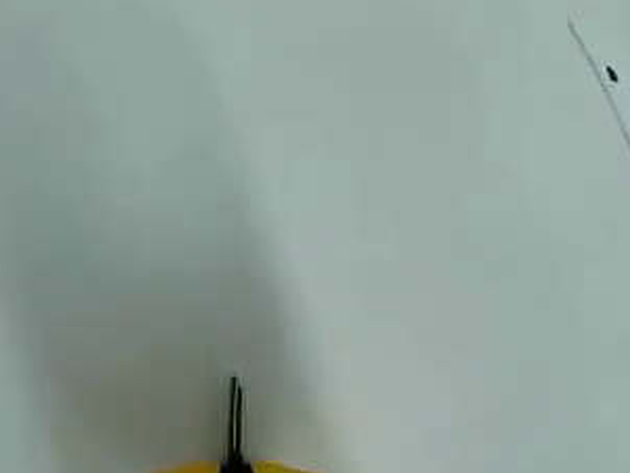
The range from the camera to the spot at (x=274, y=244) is 13 cm.
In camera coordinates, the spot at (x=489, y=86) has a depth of 17 cm.
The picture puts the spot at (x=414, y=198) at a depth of 15 cm.
